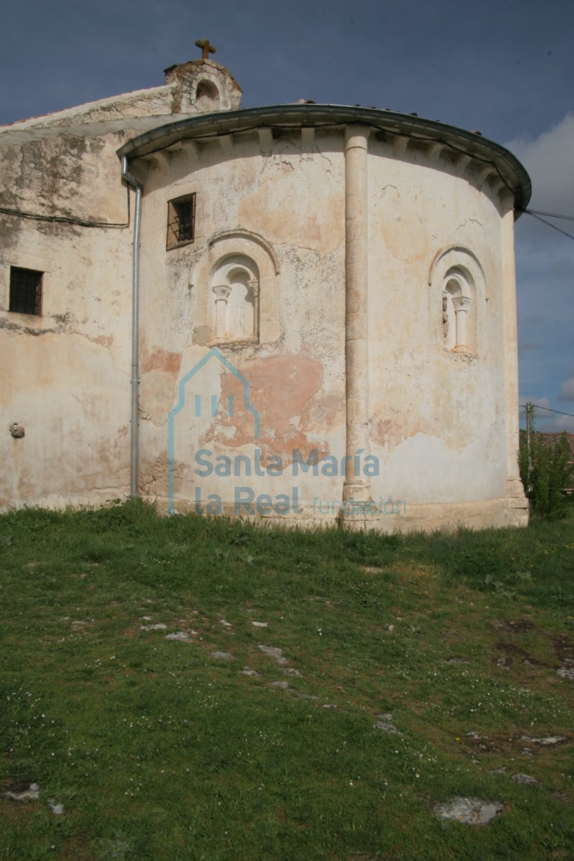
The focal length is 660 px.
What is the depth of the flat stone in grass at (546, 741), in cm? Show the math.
Opposite edges: (522, 741), (565, 741)
Physical size ≈ 29.9 cm
Size in the image = 565 − 522 = 43 px
Distance from the camera = focal length × physical size / size in the image = 660 × 29.9 / 43 = 458.9 cm
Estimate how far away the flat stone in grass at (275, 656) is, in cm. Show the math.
Opposite edges: (260, 644), (290, 667)
Physical size ≈ 32.3 cm
Size in the image = √((290 − 260)² + (667 − 644)²) = 38 px
Distance from the camera = focal length × physical size / size in the image = 660 × 32.3 / 38 = 561.0 cm
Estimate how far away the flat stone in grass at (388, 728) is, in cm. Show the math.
Opposite edges: (375, 725), (399, 731)
Physical size ≈ 16.6 cm
Size in the image = √((399 − 375)² + (731 − 725)²) = 25 px
Distance from the camera = focal length × physical size / size in the image = 660 × 16.6 / 25 = 438.2 cm
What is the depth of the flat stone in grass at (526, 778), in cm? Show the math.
Opposite edges: (511, 778), (537, 781)
Physical size ≈ 15.2 cm
Size in the image = √((537 − 511)² + (781 − 778)²) = 26 px
Distance from the camera = focal length × physical size / size in the image = 660 × 15.2 / 26 = 385.8 cm
